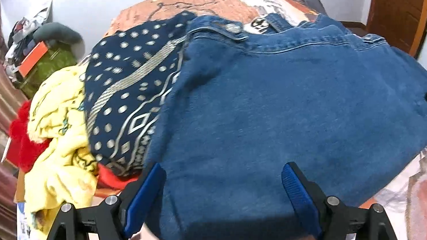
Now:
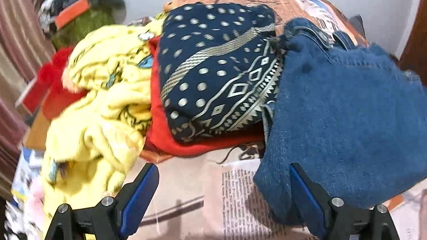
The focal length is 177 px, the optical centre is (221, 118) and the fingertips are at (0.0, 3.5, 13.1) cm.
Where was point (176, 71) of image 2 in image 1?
[89, 116]
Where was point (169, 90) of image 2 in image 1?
[89, 135]
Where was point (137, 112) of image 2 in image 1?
[86, 154]
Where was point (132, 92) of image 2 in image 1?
[78, 137]
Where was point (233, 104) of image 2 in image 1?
[135, 139]
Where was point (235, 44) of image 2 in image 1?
[147, 68]
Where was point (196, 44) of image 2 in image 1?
[104, 83]
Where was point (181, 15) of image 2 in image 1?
[97, 53]
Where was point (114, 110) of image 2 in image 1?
[66, 157]
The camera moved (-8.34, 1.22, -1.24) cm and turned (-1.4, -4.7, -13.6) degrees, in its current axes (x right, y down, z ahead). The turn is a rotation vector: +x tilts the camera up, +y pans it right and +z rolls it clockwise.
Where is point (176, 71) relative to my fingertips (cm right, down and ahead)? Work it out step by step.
Same point in image 1: (89, 116)
Lens distortion: too large to triangulate
Estimated depth ≈ 18.8 cm
Right of the camera ≈ -5.0 cm
Down from the camera ≈ -5.3 cm
Offset = (right, down, depth) − fingertips = (-5.0, -5.3, 18.8) − (0.0, 3.5, 13.1) = (-5.0, -8.8, 5.7) cm
Between the fingers? no
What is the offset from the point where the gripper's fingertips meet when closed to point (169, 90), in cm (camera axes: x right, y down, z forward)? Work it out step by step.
Same point in image 1: (89, 135)
Lens distortion: too large to triangulate
Estimated depth ≈ 18.8 cm
Right of the camera ≈ -5.7 cm
Down from the camera ≈ -3.1 cm
Offset = (right, down, depth) − fingertips = (-5.7, -3.1, 18.8) − (0.0, 3.5, 13.1) = (-5.7, -6.6, 5.7) cm
Between the fingers? no
